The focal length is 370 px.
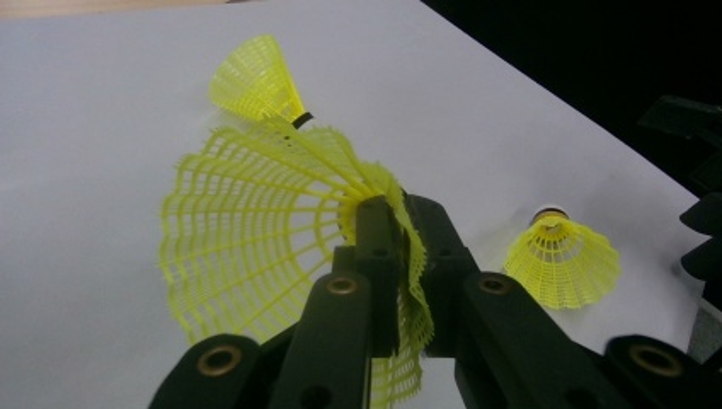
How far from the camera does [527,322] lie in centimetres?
6.1

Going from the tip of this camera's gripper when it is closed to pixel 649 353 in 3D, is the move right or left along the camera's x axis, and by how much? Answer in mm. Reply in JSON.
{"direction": "right", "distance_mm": 37}

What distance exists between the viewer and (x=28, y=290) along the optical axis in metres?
0.17

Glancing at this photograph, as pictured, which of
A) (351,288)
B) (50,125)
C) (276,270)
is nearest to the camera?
(351,288)

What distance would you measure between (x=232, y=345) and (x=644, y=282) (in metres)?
0.35

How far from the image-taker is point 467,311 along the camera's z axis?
0.232ft

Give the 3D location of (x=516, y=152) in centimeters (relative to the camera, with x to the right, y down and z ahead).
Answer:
(15.2, -5.1, 36.1)

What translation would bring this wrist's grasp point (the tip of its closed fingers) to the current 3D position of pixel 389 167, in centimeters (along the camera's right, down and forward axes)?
(1.2, -3.7, 18.1)

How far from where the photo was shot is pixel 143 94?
0.27 m

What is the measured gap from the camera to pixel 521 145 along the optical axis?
0.37m

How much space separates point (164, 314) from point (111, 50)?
22.7 cm

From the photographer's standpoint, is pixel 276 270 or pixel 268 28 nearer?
pixel 276 270

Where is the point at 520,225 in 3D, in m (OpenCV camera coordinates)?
(0.128, 0.017, 0.297)

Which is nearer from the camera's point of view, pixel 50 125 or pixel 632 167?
pixel 50 125

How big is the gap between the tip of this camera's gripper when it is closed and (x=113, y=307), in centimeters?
15.0

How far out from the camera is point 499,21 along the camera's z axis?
2.974 ft

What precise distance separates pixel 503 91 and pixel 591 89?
474 millimetres

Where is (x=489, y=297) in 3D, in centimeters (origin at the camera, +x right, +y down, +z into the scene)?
(2.4, 1.7, 6.9)

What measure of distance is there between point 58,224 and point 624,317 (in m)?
0.37

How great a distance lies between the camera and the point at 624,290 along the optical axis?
285 mm

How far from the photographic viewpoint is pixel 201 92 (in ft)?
0.94

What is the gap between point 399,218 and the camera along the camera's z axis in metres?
0.10

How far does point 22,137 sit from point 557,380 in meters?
0.29

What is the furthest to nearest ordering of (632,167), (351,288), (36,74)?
(632,167)
(36,74)
(351,288)

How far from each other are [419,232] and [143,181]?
0.655 ft

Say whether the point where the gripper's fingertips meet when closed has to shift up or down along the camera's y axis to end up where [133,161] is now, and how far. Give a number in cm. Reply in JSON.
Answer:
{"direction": "up", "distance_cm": 3.5}
